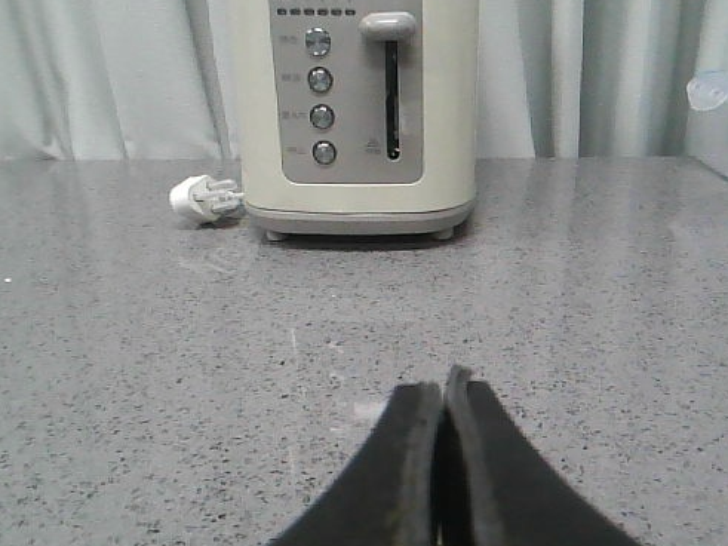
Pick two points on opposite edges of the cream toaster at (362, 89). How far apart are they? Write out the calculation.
Actual size ≈ 14.0 cm
Edges: (235, 89), (475, 89)
Size in the image = 475 - 235 = 240 px
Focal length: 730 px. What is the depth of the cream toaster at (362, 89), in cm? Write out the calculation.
Depth = focal length * actual size / size in the image = 730 * 14.0 / 240 = 42.6 cm
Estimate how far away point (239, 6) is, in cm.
40.2
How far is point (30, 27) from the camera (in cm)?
64.7
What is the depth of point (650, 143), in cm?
71.3
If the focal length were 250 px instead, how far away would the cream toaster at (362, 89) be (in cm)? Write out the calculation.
Depth = focal length * actual size / size in the image = 250 * 14.0 / 240 = 14.6 cm
